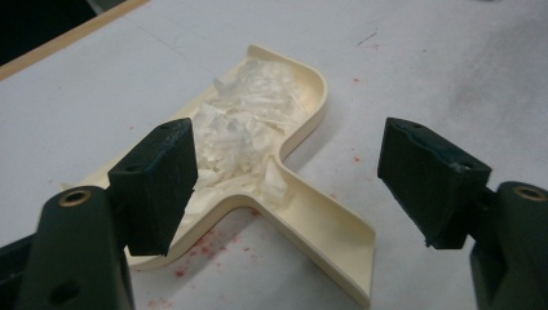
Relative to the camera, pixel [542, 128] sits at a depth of 15.9 cm.
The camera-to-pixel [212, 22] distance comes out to 30.2 cm.
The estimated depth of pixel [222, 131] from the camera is 16.4 cm.
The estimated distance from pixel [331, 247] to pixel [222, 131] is 8.7 cm.
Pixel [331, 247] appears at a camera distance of 14.2 cm.
